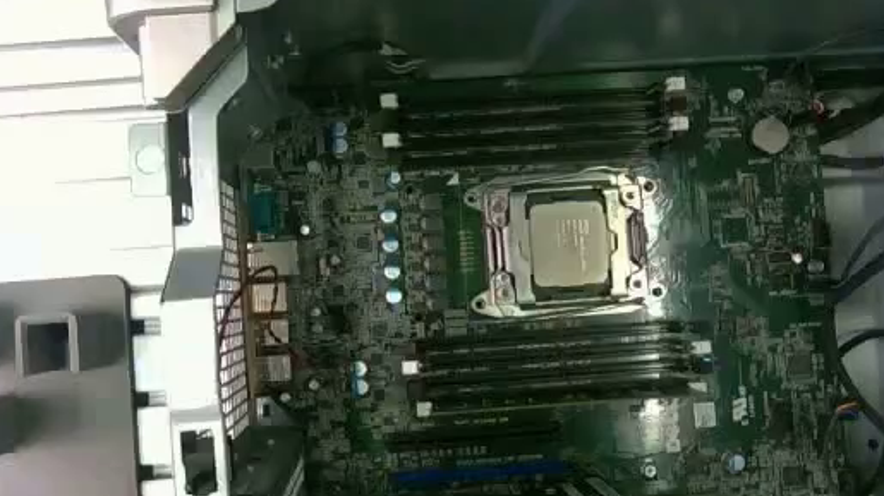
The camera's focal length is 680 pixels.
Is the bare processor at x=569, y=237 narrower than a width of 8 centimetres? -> Yep
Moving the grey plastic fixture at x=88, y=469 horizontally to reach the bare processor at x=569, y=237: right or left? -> Right
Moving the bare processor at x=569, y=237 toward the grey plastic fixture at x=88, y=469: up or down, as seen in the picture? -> Down
